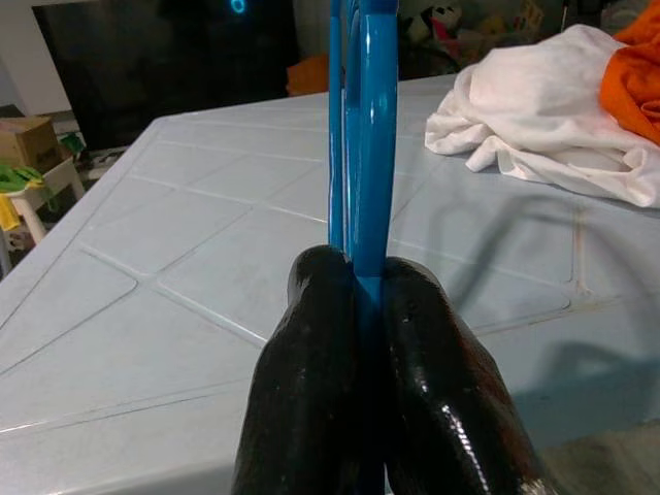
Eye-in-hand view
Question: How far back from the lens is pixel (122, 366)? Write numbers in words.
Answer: Nineteen centimetres

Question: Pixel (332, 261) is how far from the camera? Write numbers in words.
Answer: Eight centimetres

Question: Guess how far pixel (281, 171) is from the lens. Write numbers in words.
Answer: Forty centimetres

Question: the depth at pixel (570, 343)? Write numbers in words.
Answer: Eighteen centimetres

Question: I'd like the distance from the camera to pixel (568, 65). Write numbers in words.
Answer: Thirty-four centimetres

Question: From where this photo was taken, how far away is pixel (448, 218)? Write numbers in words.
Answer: Twenty-nine centimetres

